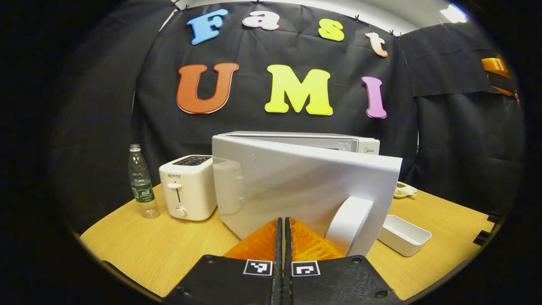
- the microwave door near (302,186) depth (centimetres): 15.2
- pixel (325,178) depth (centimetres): 13.4
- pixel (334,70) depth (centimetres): 74.0
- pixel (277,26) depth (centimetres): 66.5
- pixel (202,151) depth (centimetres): 70.4
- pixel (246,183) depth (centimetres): 22.1
